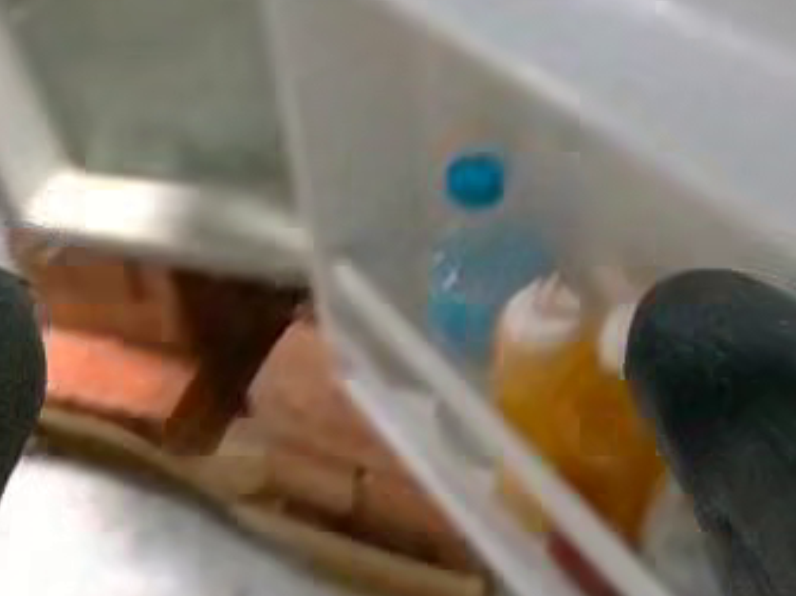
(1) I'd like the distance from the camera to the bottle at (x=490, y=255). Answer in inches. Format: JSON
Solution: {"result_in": 19.8}
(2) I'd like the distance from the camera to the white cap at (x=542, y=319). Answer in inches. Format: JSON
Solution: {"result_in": 18.5}
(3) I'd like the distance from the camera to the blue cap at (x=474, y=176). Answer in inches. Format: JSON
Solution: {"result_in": 19.2}
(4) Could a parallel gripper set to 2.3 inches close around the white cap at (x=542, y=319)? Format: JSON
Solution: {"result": true}
